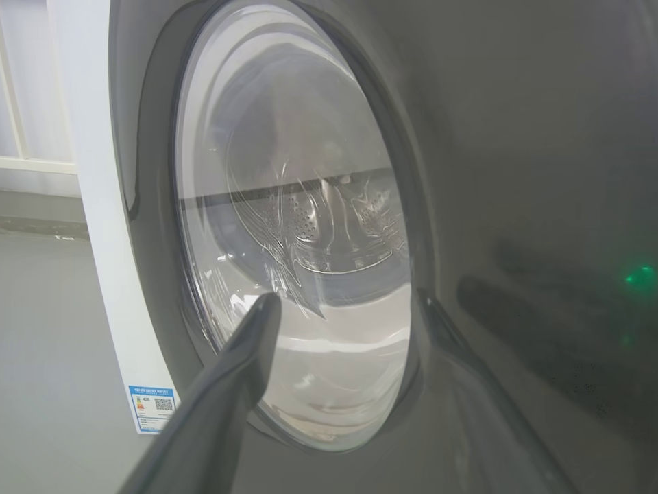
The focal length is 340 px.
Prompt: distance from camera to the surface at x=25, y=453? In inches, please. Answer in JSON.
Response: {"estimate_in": 21.4}

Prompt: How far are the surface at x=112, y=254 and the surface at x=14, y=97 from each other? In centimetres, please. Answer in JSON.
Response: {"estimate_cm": 91.4}

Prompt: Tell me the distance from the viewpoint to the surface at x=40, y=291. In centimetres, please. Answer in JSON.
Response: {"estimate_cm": 91.2}

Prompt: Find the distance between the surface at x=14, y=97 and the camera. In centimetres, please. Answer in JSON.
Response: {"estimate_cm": 94.6}

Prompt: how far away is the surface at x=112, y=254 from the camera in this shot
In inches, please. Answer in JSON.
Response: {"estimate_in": 16.5}

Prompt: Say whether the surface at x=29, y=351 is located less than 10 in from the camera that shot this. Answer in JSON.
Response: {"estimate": false}

